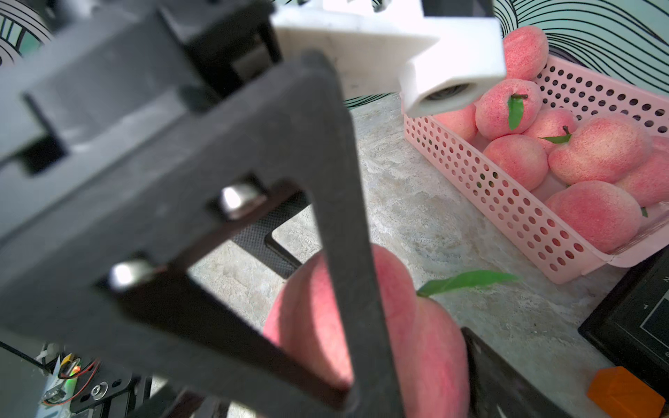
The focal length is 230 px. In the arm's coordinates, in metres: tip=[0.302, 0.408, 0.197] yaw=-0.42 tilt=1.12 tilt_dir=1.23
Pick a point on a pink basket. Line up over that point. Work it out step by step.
Pink basket: pixel (507, 202)
Where the gripper would land: (369, 376)
Offset right in the image ~ 0.178 m
Offset up in the image ~ 0.161 m
Image right, in the arm's axes = (cos(yaw), sin(yaw)) = (cos(-0.42), sin(-0.42)) = (0.913, -0.408)
Image up, in the arm's axes = (-sin(yaw), cos(yaw)) = (0.408, 0.913)
Move = offset right * image right + offset up * image up = 0.178 * (0.913, -0.408) + 0.161 * (0.408, 0.913) = (0.228, 0.074) m
New position = tip + move = (0.302, 0.408) + (0.228, 0.074) = (0.530, 0.482) m
Length of the move = sqrt(0.228**2 + 0.074**2) = 0.240 m
Lined up already (within 0.02 m)? 0.240 >= 0.02, so no
